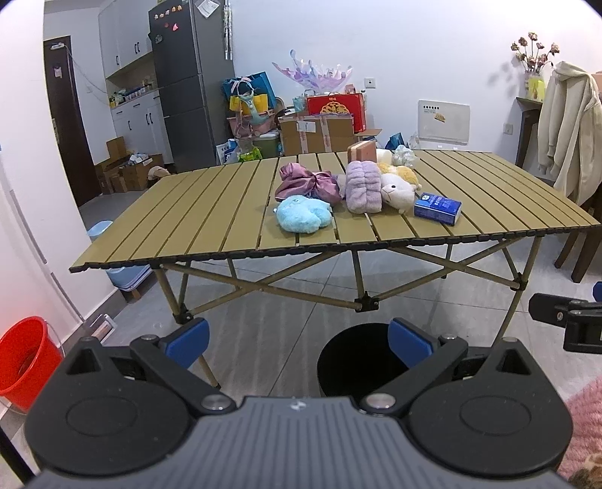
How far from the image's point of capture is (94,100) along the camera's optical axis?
7.730ft

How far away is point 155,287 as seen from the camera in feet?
3.88

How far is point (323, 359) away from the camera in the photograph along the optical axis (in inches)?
20.00

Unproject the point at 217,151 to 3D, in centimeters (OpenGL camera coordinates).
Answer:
(-68.9, 83.6, -217.5)

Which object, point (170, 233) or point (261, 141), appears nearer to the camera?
point (170, 233)

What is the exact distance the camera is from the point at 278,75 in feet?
6.93

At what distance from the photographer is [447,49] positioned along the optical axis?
1543mm

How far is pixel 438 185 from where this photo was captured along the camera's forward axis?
562 millimetres

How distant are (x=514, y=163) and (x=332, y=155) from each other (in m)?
2.04

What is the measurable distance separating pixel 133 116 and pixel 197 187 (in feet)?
9.33

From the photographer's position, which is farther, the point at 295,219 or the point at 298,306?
the point at 298,306

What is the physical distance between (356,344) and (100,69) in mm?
3935

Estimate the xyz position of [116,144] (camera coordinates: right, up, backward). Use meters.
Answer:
(-2.269, 1.324, -2.758)

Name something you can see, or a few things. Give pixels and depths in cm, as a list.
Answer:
- folding table (211,211): 56.6 cm
- black bin (358,357): 59.9 cm

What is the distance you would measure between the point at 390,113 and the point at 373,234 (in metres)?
2.06

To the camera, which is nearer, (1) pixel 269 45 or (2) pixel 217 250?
(2) pixel 217 250

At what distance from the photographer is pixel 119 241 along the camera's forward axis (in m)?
0.50

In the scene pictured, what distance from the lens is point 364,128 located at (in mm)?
1813
